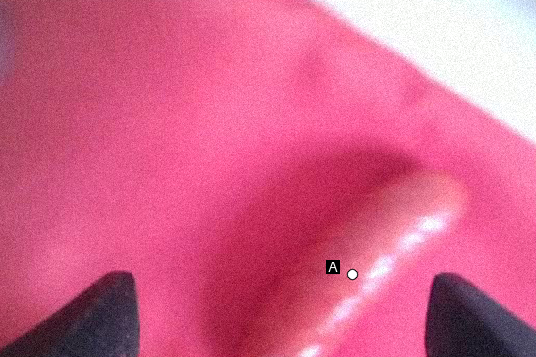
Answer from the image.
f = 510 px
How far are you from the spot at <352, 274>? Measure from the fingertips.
It's 4.8 centimetres.
